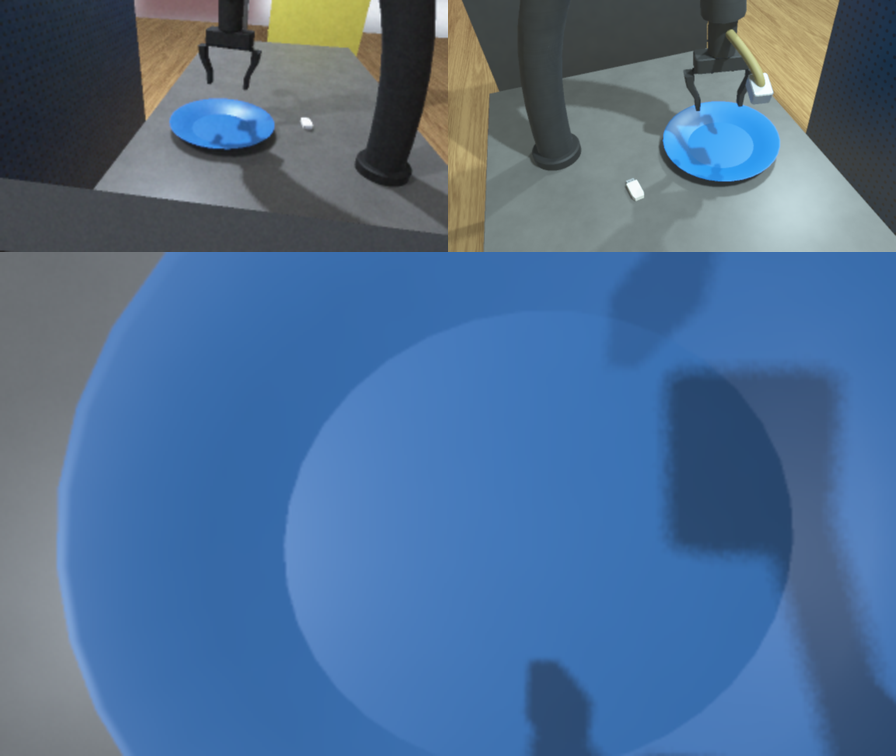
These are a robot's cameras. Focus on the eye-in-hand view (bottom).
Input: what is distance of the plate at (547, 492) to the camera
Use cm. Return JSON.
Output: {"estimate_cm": 20.1}
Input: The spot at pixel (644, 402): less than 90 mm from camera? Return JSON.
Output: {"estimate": false}
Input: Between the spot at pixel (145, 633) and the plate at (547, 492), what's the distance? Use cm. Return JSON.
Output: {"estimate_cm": 10.1}
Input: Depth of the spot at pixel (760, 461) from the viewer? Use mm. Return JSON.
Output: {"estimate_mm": 198}
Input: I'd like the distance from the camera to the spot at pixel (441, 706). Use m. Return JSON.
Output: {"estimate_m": 0.225}
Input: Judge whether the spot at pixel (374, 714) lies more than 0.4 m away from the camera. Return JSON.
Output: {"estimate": false}
